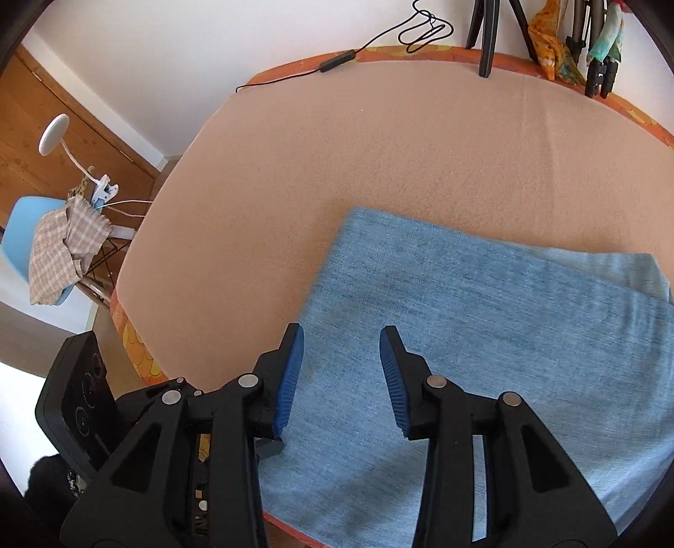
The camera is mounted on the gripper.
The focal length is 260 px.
The picture puts the point at <298, 132> at a depth of 11.2in.
Along the optical axis, the point at <231, 151> is offset behind the point at <404, 395> by 10.2in.
From where the picture was taken, the point at <331, 359> is about 6.5in away.
